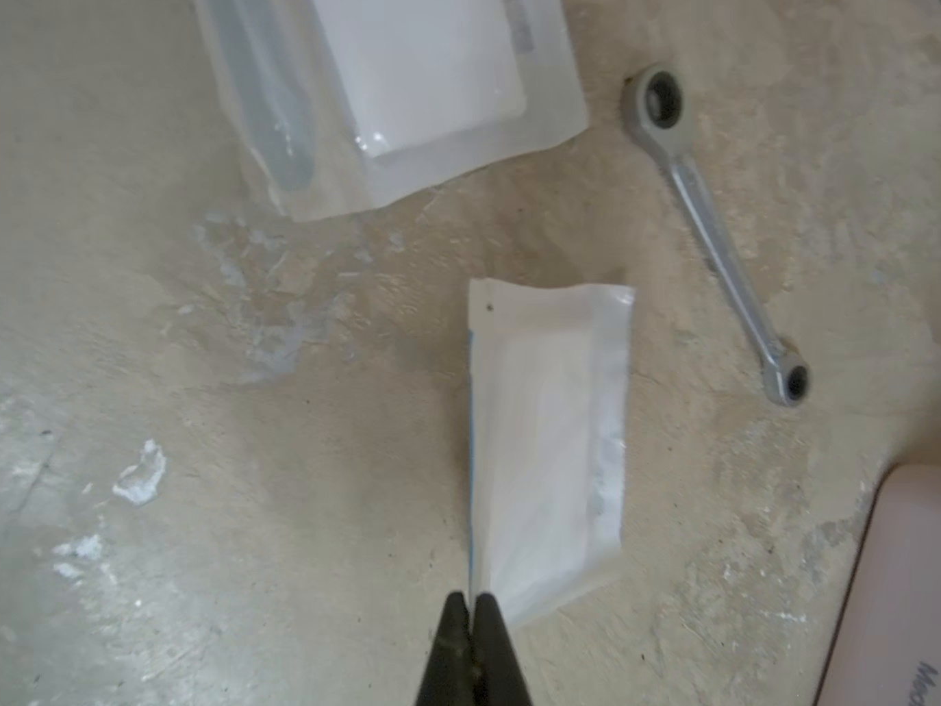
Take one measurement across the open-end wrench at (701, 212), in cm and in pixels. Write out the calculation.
Actual size ≈ 13.4 cm
Edges: (639, 74), (788, 405)
Size in the image = √((788 - 639)² + (405 - 74)²) = 363 px
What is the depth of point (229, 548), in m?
0.124
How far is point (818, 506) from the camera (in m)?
0.215
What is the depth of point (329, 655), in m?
0.138
